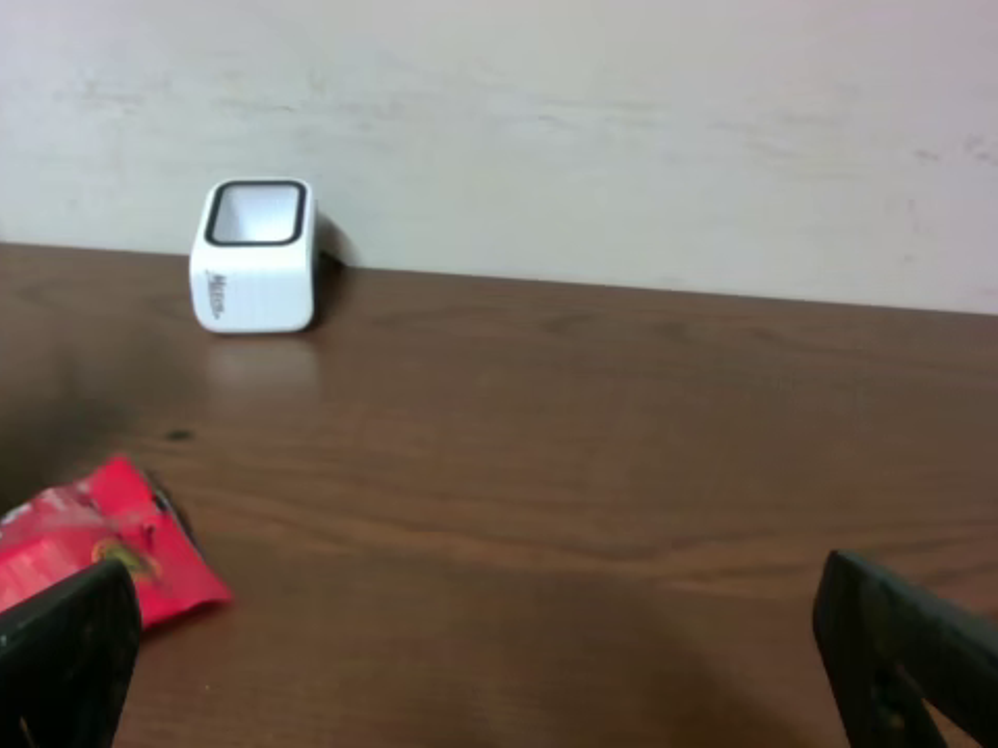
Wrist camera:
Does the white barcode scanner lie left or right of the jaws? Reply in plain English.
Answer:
Relative to the end effector, the white barcode scanner falls on the left.
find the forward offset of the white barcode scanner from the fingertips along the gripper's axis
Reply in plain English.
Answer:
The approach-axis offset between the TCP and the white barcode scanner is 39.6 centimeters.
